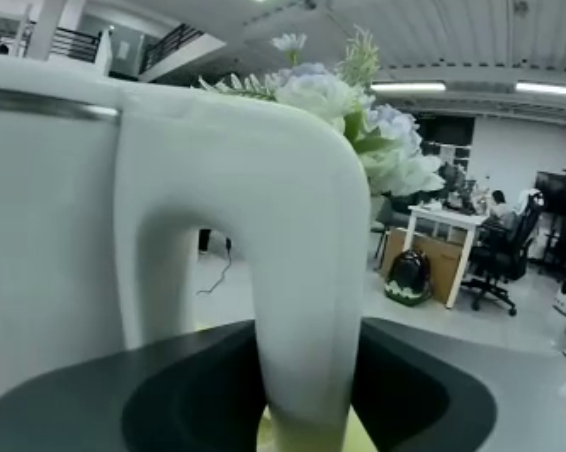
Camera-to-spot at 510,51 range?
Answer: 2.01 m
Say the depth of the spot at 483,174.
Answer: 3.74 m
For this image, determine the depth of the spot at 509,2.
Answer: 1.32 m
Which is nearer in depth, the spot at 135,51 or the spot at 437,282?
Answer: the spot at 437,282
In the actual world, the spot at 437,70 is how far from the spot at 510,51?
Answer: 1.14 m
